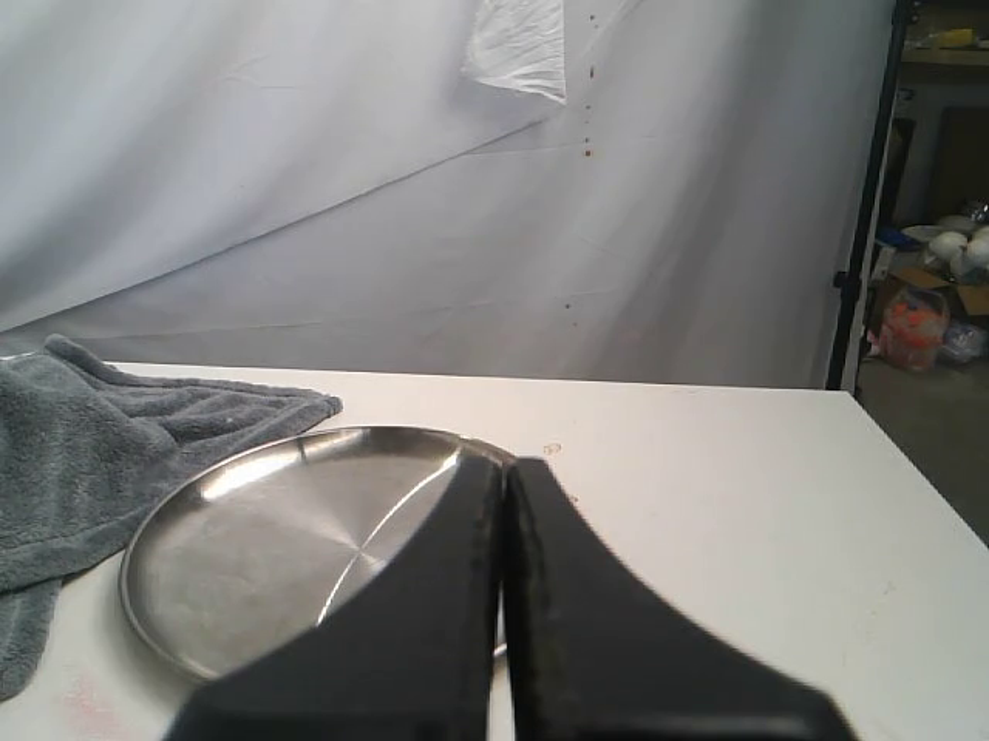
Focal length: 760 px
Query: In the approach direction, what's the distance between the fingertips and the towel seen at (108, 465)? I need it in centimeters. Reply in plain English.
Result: Only counting the approach direction, the towel seen at (108, 465) is forward of the fingertip plane by 32.9 centimeters.
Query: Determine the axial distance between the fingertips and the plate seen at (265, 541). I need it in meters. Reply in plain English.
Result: The forward distance from the fingertips along the tool axis to the plate seen at (265, 541) is 0.302 meters.
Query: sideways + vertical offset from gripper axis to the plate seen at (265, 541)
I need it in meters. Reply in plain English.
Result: In the gripper's frame, pointing the fingers straight at the plate seen at (265, 541) calls for a shift of 0.140 meters to the left and 0.208 meters down.
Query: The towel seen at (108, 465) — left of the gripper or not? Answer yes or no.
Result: yes
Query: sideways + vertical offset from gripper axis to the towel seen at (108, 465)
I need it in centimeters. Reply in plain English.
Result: Aligning the claw with the towel seen at (108, 465) in the tool frame takes 24.1 centimeters to the left and 16.9 centimeters down.
